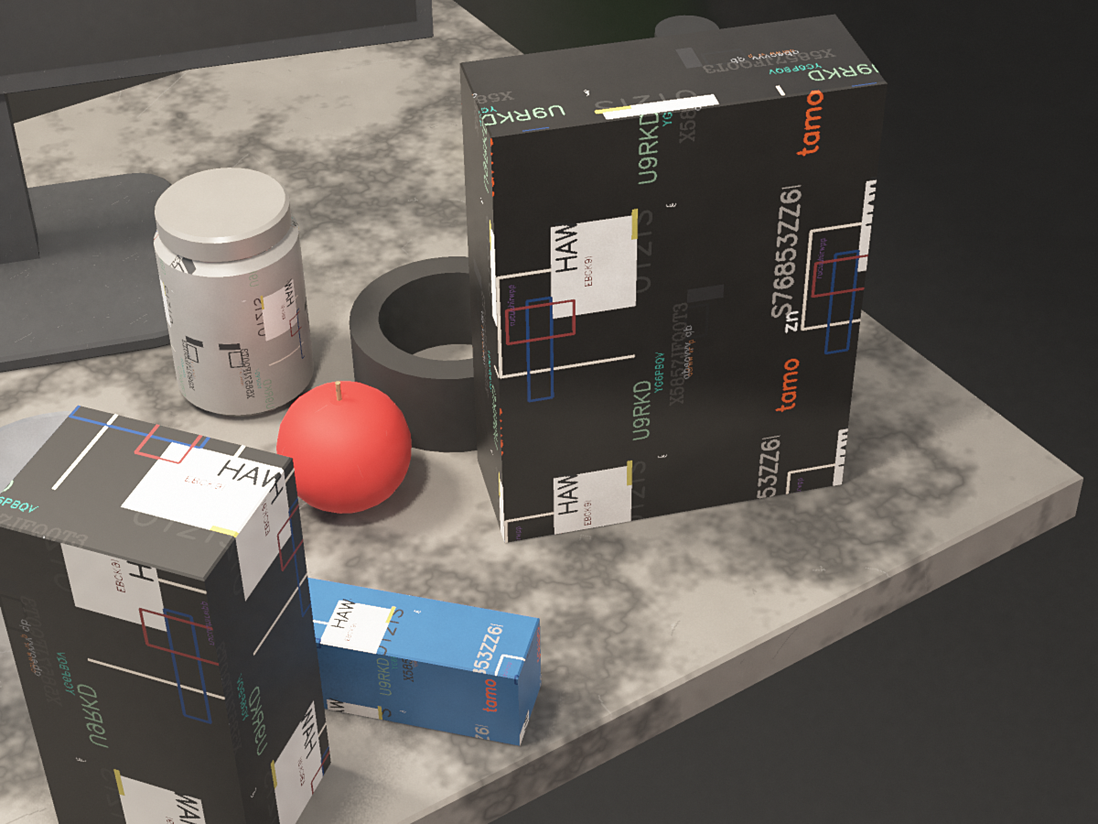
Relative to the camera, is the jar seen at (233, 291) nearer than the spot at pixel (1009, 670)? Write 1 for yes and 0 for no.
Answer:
1
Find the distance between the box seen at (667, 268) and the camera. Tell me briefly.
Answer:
About 85.8 cm.
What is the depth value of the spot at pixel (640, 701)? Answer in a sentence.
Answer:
I'd estimate 86.2 cm.
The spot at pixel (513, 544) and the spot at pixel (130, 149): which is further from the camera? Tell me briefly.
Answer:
Looks like the spot at pixel (130, 149).
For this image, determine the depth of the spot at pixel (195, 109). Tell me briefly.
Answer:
Close to 125.8 cm.
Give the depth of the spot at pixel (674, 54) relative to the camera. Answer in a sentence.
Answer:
The camera is 84.4 cm from the spot at pixel (674, 54).
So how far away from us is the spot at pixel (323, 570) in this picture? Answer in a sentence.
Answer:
The spot at pixel (323, 570) sits about 92.7 cm away.
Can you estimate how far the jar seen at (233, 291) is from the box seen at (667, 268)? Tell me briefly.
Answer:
About 23.1 cm, straight-line.
